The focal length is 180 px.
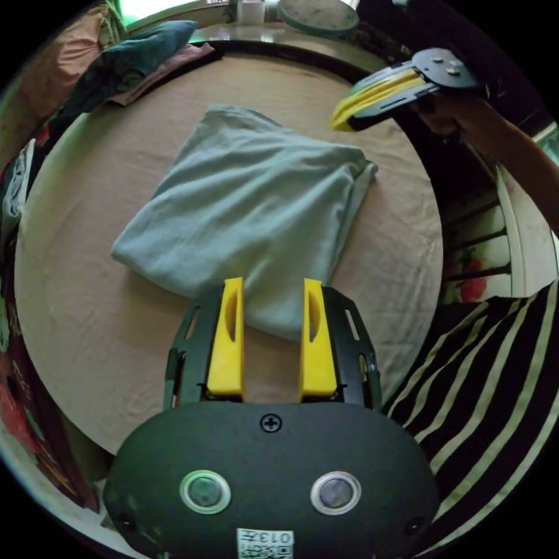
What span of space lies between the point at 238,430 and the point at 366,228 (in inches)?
11.53

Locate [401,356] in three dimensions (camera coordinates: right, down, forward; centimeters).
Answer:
(20.5, 12.8, 24.9)

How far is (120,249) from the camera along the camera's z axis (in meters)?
0.170

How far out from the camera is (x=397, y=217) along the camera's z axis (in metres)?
0.275

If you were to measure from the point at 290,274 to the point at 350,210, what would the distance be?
134 mm

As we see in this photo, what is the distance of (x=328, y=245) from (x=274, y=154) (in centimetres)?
16.5

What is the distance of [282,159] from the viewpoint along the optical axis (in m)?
0.238

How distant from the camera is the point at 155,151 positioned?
230 mm

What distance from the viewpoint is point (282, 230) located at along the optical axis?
217mm

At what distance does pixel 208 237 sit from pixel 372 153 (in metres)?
0.349

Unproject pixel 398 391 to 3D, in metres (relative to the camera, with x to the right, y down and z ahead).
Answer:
(0.203, 0.187, 0.233)

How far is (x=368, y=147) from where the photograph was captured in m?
0.288

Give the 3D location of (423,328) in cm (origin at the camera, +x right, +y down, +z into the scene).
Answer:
(26.1, 8.7, 26.2)

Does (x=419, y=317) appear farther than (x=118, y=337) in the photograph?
Yes

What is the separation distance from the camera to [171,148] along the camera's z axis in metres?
0.234

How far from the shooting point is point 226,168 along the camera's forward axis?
0.771 ft

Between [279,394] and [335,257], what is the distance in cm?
20.0

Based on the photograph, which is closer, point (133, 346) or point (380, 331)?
point (133, 346)

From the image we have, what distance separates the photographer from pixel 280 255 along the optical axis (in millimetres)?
218

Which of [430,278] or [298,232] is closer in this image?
[298,232]

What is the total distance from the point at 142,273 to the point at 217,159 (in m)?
0.197
